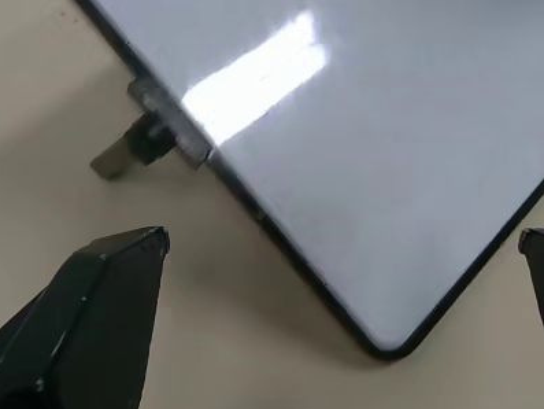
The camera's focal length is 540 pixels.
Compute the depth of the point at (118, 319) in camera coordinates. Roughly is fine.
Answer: Estimated at 3 inches.
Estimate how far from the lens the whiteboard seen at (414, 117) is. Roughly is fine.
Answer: About 8 inches.
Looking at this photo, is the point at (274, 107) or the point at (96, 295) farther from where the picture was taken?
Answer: It's the point at (274, 107).
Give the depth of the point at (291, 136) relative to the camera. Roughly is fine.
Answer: It's about 7 inches away.
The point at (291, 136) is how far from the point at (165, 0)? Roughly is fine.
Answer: They're about 2 inches apart.
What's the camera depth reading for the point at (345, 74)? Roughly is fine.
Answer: 8 inches or so.
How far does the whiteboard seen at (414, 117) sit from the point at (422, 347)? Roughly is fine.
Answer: Estimated: 3 inches.
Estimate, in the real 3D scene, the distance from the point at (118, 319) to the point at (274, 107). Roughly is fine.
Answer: Approximately 5 inches.
